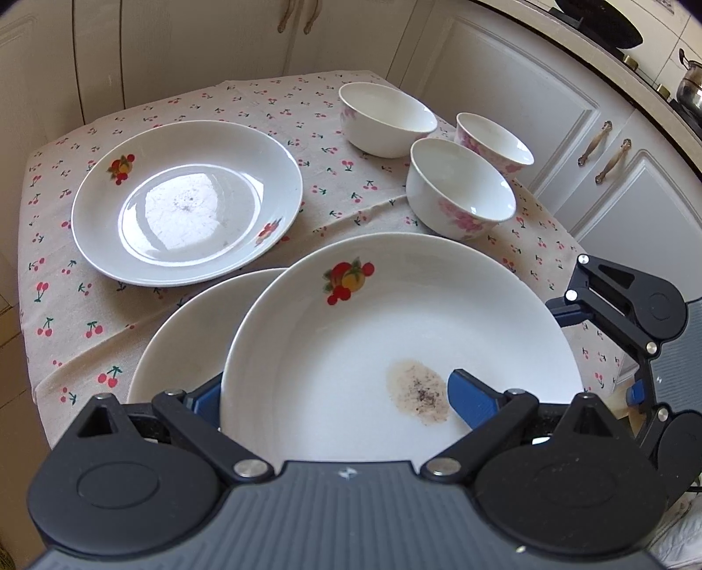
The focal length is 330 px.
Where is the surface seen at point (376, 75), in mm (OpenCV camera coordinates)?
(52, -397, 493)

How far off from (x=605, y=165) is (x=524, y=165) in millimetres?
460

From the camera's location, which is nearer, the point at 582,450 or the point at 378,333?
the point at 582,450

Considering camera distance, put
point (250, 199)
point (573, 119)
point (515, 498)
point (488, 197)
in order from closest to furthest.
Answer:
point (515, 498) < point (250, 199) < point (488, 197) < point (573, 119)

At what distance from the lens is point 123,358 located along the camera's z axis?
0.540 ft

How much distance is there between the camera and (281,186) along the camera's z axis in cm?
24.7

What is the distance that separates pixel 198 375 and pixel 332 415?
7.7cm

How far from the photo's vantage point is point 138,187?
0.755 ft

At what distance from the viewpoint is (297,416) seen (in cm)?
14.0

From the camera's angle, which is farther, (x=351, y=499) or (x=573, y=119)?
(x=573, y=119)

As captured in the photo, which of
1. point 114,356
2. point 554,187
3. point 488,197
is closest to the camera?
point 114,356

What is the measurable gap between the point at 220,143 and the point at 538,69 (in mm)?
748

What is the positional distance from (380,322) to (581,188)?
0.751 m

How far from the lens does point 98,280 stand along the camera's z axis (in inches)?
7.25

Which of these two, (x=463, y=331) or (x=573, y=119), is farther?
(x=573, y=119)

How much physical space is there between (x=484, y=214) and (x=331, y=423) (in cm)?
24.9

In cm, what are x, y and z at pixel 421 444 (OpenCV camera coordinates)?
(3.6, 7.2, 14.4)

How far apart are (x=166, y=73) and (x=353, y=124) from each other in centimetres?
46.6

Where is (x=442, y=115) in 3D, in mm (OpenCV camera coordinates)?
(274, -518, 816)

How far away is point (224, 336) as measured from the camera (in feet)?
0.574

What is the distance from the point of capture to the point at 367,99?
33.8 cm

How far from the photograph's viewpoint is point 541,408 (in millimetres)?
87

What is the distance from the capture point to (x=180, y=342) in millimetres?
155
